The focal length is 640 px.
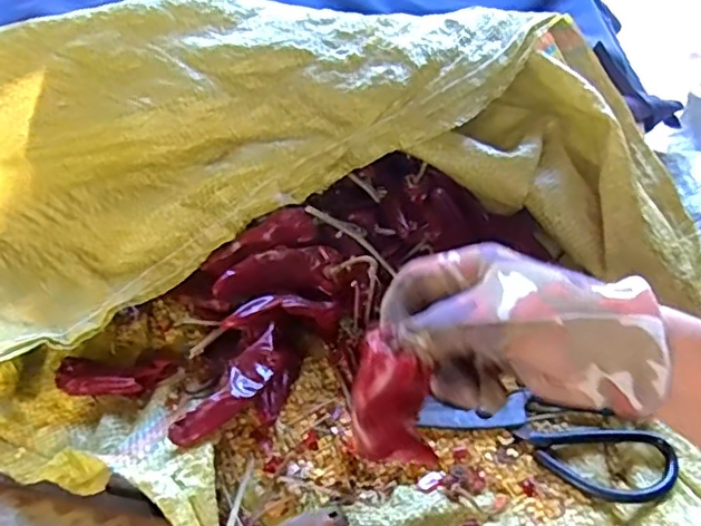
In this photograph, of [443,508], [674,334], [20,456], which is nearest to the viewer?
[674,334]

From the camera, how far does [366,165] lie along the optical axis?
46.6 centimetres

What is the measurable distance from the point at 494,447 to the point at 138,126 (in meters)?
0.328

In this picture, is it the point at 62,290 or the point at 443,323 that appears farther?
the point at 62,290

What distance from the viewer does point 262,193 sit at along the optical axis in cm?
45.9

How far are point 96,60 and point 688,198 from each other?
50.6 centimetres

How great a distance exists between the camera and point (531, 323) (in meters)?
0.282

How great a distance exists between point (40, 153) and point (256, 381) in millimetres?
249

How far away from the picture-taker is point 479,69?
1.504 ft

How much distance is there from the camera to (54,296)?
0.462 metres

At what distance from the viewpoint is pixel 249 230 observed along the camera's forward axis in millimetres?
457

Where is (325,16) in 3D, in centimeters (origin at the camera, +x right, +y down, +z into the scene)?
(-1.8, -18.3, 47.3)

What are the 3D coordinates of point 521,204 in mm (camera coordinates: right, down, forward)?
(123, -42, 463)

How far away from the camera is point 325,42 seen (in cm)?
46.1

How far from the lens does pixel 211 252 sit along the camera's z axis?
0.465 m

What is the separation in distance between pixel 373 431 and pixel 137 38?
341 millimetres

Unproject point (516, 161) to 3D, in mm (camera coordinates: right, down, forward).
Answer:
(117, -72, 450)

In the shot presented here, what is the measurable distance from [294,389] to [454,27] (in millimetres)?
284

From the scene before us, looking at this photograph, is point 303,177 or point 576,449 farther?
point 303,177

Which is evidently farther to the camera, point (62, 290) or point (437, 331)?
point (62, 290)

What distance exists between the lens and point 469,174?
45.8 centimetres

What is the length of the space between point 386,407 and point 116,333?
271 mm

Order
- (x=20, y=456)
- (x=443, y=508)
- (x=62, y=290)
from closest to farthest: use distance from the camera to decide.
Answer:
1. (x=443, y=508)
2. (x=20, y=456)
3. (x=62, y=290)
